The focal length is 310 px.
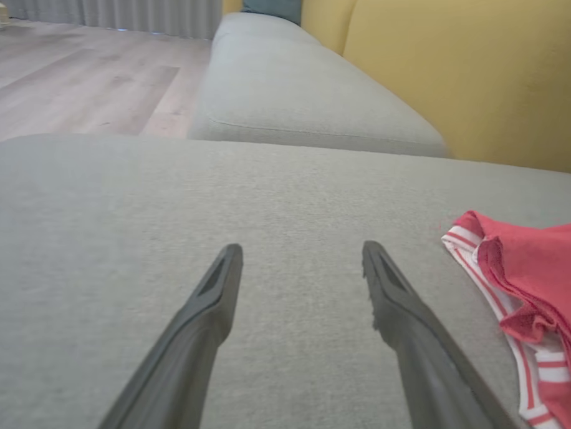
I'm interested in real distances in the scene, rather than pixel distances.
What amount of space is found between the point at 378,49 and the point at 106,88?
137.7 centimetres

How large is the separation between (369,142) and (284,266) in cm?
46.3

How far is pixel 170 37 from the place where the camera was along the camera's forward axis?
3111 millimetres

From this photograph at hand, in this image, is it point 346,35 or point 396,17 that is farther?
point 346,35

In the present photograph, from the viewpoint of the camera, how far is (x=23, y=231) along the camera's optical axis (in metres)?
0.23

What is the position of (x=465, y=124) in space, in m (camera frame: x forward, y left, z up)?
(0.676, -0.412, 0.206)

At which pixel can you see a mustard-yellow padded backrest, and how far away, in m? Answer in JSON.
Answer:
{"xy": [495, 68], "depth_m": 0.603}

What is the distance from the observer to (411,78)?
89.8 centimetres

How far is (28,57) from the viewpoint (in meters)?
1.93

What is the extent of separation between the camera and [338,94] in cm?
69.9

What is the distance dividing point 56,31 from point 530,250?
144.03 inches

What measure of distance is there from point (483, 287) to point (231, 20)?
6.905 ft

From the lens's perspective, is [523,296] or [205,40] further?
[205,40]

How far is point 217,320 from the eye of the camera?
79 millimetres

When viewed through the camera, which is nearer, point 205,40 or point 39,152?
point 39,152

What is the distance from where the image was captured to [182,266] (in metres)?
0.21

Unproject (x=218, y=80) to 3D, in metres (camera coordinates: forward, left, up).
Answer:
(0.740, 0.158, 0.317)

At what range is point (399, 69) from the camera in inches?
38.13
